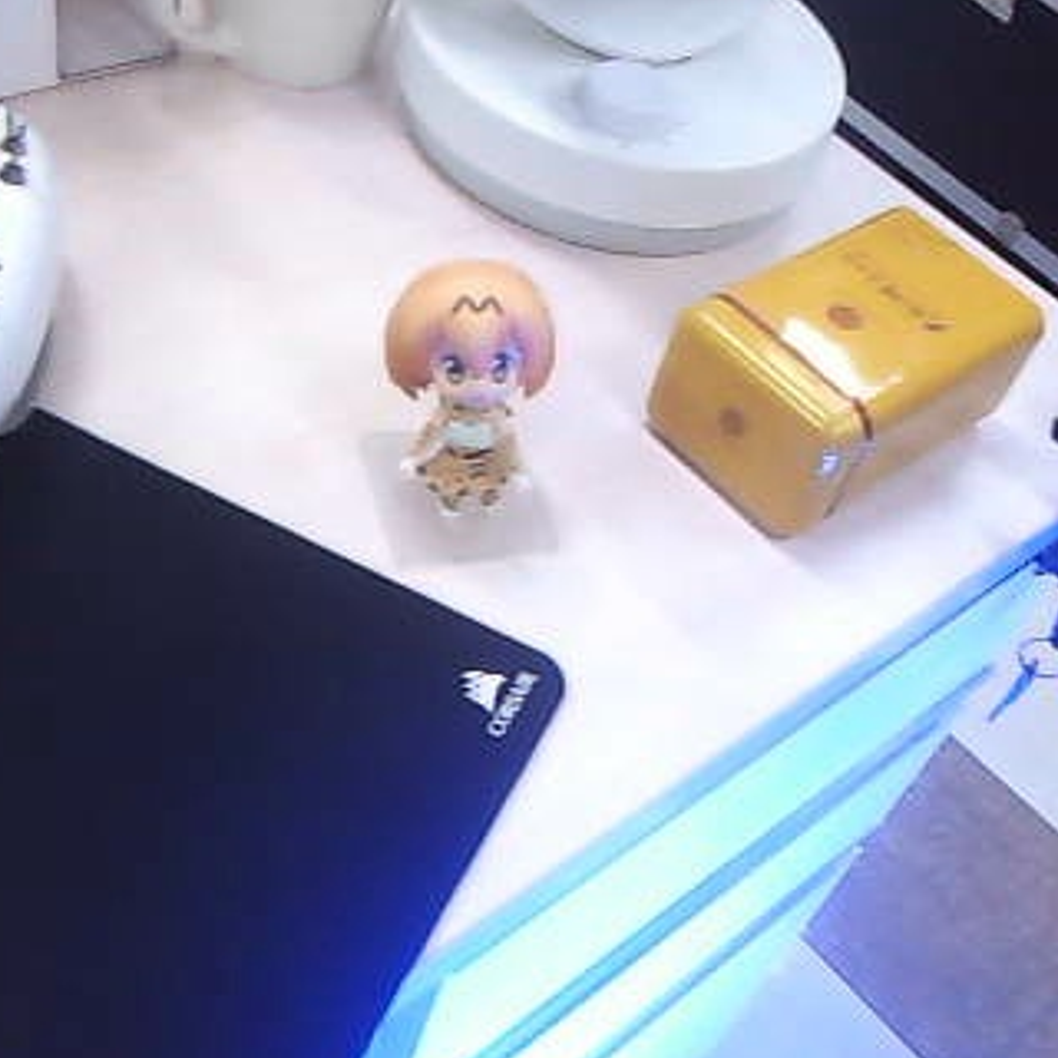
**Question:** From the viewpoint of the camera, is the figurine to the right or left of the yellow-orange tin @ (828, 368)?
(A) right
(B) left
**Answer:** (B) left

**Question:** Is the yellow-orange tin @ (828, 368) narrow enough to be grasped by fingers that can open only to 7 cm?
(A) Yes
(B) No
**Answer:** (B) No

